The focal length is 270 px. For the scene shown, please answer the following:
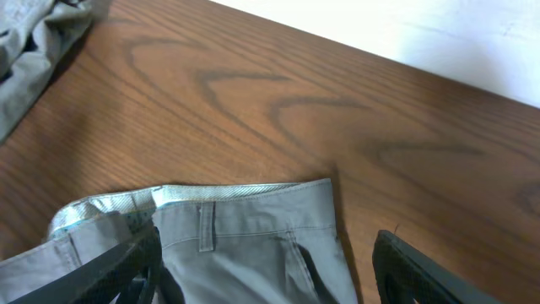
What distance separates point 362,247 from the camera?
0.243 meters

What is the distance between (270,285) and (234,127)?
15.6cm

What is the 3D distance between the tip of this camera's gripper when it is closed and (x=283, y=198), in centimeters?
14.9

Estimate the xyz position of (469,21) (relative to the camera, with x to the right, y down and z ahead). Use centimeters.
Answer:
(16.3, -10.4, 21.8)

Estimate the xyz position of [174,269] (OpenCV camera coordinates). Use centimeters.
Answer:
(-7.4, 9.5, 21.7)

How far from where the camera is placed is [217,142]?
0.939 ft

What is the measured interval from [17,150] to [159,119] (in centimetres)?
16.7

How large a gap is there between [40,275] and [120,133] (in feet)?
0.486

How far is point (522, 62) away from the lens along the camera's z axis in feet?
0.751

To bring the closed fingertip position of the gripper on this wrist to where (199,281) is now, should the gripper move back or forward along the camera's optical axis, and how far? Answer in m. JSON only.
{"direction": "forward", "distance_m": 0.116}

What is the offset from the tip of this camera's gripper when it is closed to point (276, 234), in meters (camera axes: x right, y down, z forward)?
(0.008, 0.036, 0.139)

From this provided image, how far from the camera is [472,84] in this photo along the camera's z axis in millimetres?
273

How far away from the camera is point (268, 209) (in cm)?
24.6

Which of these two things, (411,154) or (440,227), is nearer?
(440,227)

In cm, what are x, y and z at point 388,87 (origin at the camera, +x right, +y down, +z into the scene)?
(12.7, -6.6, 28.6)

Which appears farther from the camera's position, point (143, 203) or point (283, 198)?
point (143, 203)

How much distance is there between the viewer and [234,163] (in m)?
0.278

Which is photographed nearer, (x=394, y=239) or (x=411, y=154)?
(x=394, y=239)

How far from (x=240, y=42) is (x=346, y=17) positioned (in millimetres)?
121

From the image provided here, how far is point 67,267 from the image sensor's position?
0.211 metres

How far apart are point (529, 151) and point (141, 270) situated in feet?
1.090

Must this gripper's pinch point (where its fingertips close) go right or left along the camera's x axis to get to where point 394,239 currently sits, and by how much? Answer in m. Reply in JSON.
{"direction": "right", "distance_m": 0.039}

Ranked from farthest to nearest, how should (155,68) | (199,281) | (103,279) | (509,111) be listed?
(155,68)
(509,111)
(199,281)
(103,279)

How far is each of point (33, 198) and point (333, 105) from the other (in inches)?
13.03

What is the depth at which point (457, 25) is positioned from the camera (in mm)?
226

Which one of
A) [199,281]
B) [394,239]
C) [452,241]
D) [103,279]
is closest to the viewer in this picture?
[103,279]

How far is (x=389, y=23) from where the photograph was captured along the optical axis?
25.4 centimetres
